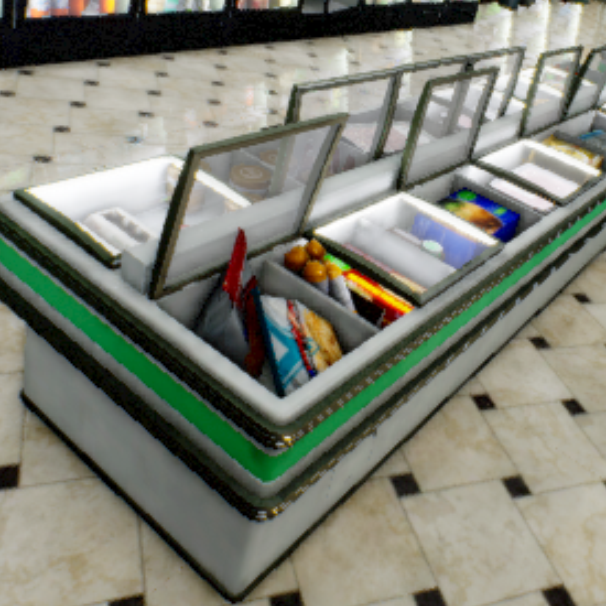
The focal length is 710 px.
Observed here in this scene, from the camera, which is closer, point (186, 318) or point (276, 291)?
point (186, 318)

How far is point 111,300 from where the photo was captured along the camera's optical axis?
2064mm

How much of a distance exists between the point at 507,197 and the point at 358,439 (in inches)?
64.9

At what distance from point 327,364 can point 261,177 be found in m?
1.00

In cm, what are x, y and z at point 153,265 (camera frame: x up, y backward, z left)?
(12, -203, 39)

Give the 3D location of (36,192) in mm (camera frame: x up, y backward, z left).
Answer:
(376, -2383, 835)

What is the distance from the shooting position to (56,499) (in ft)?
8.25

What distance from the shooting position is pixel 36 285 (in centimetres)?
235

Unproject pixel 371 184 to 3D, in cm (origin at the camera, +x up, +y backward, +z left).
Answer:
(47, -271, -27)

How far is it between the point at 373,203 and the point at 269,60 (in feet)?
14.4

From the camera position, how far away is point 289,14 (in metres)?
6.99

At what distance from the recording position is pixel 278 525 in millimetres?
2291

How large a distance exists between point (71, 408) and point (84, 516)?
1.12 feet

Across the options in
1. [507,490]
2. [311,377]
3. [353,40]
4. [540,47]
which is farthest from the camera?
[540,47]

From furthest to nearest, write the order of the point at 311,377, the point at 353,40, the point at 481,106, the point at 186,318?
the point at 353,40 > the point at 481,106 > the point at 186,318 > the point at 311,377

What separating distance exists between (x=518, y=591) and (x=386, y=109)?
1.75 meters

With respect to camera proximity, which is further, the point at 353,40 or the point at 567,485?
the point at 353,40

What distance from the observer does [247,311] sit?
2.14 metres

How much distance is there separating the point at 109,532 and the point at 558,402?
191cm

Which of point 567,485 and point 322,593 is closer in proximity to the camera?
point 322,593

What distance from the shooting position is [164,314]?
201 cm

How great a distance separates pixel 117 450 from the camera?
8.15 ft

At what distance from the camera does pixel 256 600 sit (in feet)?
7.65
